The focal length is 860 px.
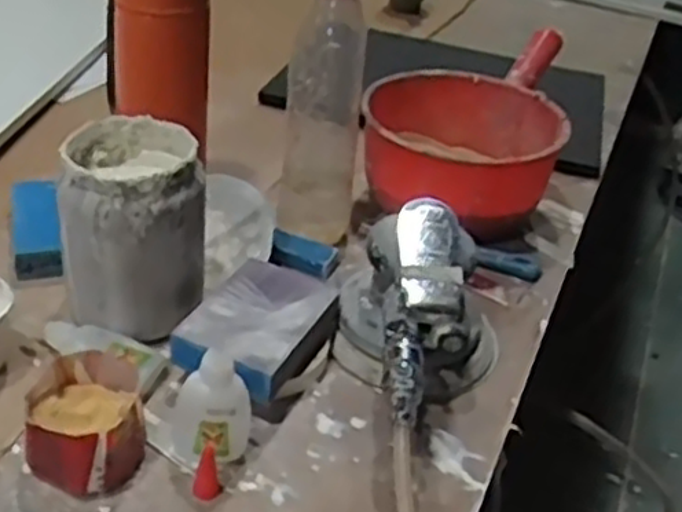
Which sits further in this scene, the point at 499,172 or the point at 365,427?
the point at 499,172

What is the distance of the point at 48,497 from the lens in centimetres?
45.6

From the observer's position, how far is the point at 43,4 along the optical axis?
112.7cm

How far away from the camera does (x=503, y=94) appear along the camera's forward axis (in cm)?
79.2

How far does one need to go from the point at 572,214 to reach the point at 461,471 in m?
0.341

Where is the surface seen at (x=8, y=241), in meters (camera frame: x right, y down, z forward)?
(-0.247, -0.010, 0.626)

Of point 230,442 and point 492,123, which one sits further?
point 492,123

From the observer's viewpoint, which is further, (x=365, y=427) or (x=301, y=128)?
(x=301, y=128)

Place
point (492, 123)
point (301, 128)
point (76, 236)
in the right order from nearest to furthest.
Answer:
1. point (76, 236)
2. point (301, 128)
3. point (492, 123)

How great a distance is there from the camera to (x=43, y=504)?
1.485ft

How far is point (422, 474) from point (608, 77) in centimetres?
71.2

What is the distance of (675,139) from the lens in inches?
106.71

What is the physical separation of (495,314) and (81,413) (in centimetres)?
31.9

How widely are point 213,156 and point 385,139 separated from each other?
7.69 inches

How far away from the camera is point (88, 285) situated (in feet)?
1.772

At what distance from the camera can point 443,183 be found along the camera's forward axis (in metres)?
0.663

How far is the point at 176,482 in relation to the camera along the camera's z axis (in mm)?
477

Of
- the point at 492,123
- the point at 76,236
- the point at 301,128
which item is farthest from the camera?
the point at 492,123

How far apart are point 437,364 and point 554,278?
0.177 metres

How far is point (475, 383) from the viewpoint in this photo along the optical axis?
57.7cm

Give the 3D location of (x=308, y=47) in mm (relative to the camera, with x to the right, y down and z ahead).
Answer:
(-24, -152, 622)

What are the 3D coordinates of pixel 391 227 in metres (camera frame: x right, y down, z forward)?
(0.032, -0.018, 0.554)

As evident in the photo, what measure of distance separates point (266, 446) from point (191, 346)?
0.074m
